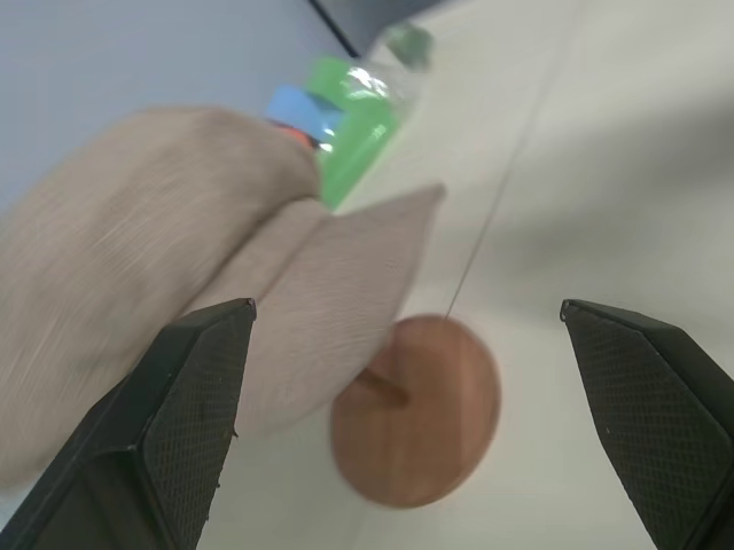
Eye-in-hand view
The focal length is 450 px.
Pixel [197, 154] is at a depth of 17.6 centimeters.
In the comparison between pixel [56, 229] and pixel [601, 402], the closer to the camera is pixel [601, 402].
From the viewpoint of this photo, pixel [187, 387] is 6.8 centimeters away.
